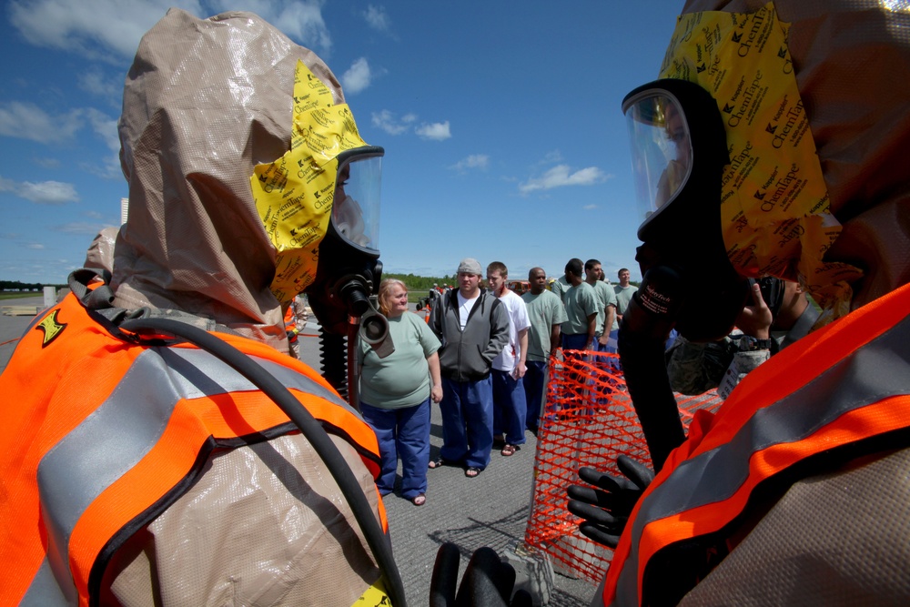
Question: How far is the yellow chemtape near (304, 182) from the clear face shield of mask near (657, 149)? (Unit: cm)
Answer: About 39.3 centimeters

Question: What's the actual width across the yellow chemtape near (304, 182)? (Unit: cm)
Answer: About 9.2 centimeters

Question: how far away is the clear face shield of mask near (657, 149) from the camera in this shot
(Unit: cm)
Answer: About 61.5 centimeters

